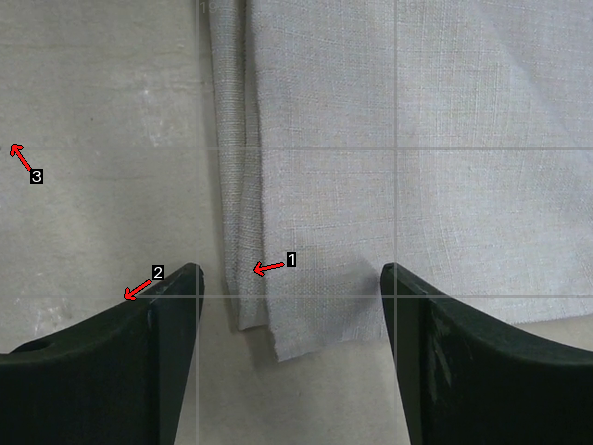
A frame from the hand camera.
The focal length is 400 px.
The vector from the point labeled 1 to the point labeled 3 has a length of 0.095 metres.
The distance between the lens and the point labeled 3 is 0.137 metres.
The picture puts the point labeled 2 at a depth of 0.147 metres.
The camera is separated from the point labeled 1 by 0.158 metres.
